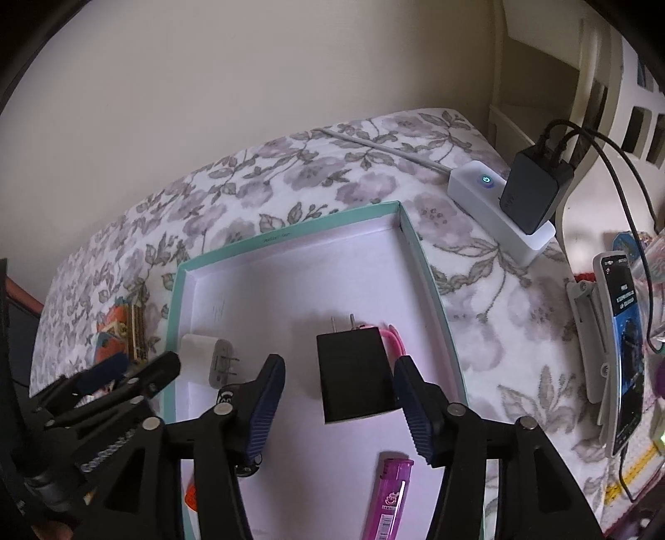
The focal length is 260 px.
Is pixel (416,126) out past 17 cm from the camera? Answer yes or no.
yes
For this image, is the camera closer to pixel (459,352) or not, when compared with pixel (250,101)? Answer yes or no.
yes
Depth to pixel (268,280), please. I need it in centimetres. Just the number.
23.0
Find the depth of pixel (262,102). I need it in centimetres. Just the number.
31.1
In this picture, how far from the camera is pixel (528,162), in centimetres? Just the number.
12.4
